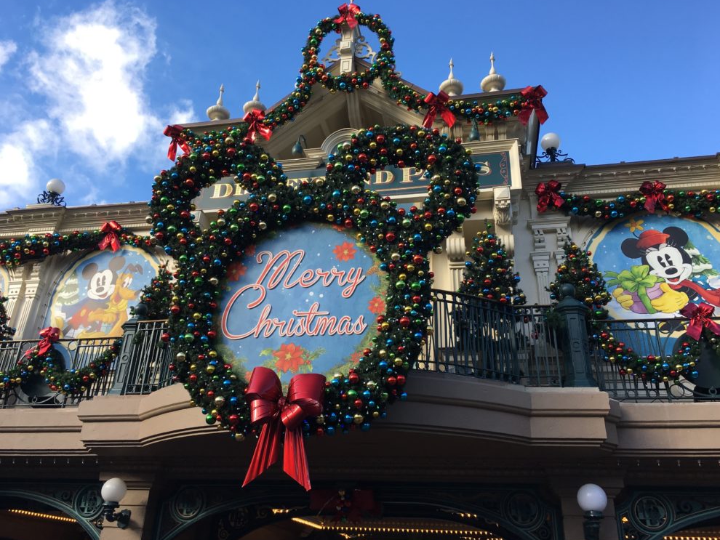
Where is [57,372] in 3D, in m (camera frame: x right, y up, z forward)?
(-4.69, -1.59, 10.16)

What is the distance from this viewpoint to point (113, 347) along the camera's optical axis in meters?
9.75

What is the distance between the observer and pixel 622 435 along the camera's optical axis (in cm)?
749

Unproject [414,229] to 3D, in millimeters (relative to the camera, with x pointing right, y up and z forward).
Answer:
(625, 470, 7541)

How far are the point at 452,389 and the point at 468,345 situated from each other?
0.86 meters

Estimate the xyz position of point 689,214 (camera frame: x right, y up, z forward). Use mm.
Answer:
(5541, 932, 11008)

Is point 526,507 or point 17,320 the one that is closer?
point 526,507

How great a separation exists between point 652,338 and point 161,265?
8423 millimetres

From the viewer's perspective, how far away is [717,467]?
7.53 meters

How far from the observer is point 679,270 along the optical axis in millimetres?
10643

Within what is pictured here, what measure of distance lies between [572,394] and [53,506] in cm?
729

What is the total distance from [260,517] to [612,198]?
782 centimetres

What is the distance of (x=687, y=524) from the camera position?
751 cm

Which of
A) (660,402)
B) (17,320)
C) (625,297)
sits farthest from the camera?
(17,320)

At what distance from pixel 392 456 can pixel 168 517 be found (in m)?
3.15

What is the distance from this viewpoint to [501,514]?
7870 mm

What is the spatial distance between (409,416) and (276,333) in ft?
5.72

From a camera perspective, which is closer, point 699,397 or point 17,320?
point 699,397

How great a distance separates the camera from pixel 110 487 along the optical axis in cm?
810

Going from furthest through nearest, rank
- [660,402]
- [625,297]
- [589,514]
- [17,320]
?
[17,320] → [625,297] → [660,402] → [589,514]

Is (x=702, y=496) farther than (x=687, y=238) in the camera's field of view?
No

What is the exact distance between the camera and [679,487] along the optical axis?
7.70m

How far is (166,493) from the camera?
29.0ft
